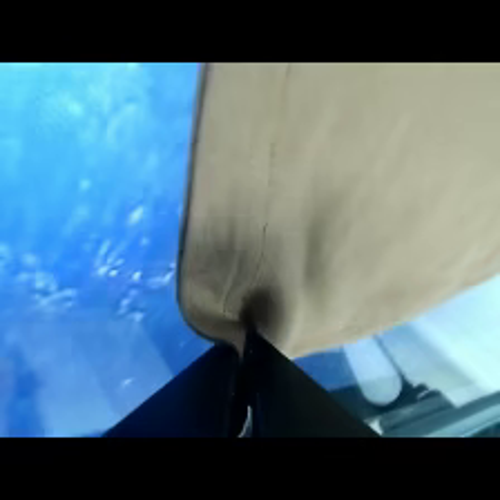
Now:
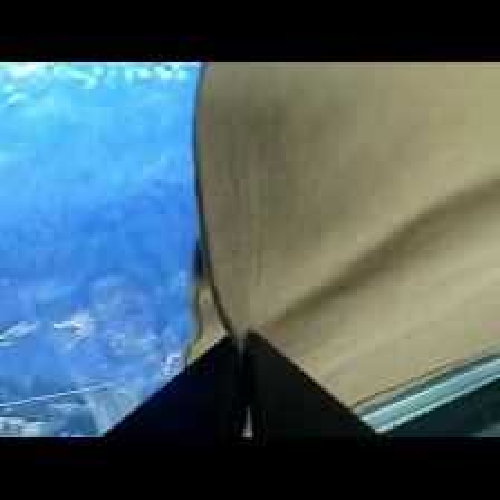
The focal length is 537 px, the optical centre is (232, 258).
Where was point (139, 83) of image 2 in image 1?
out of view
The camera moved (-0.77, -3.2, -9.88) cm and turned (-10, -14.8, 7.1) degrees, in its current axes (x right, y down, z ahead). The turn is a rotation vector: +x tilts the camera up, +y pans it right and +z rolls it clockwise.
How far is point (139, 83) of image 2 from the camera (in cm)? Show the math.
In image 1: out of view, so can't triangulate
Estimated depth ≈ 18.6 cm
